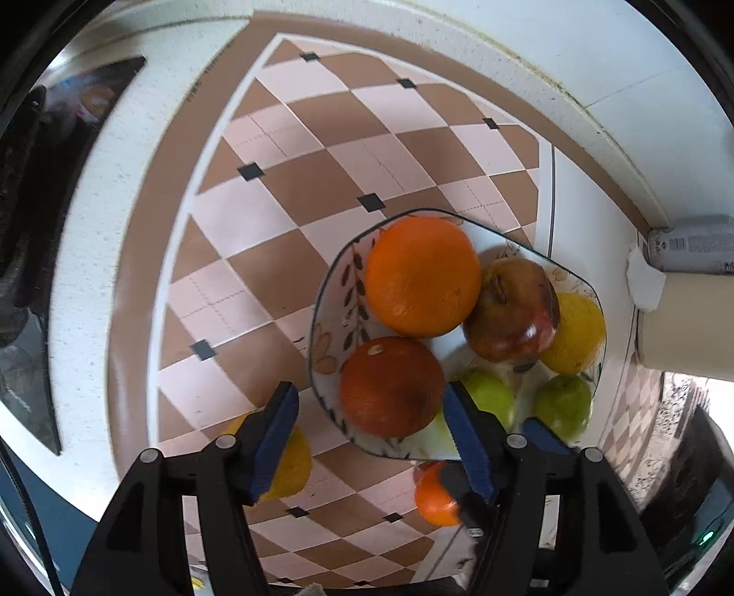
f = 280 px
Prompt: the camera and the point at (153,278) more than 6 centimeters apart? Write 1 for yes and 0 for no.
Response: 1

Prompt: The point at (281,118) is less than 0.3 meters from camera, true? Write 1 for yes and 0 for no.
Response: 1

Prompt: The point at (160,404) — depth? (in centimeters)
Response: 15.1 centimeters

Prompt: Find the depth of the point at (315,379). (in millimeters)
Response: 146 millimeters

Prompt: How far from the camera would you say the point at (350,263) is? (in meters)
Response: 0.151 meters

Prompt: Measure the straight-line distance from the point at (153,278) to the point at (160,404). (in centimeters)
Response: 8.9 centimeters

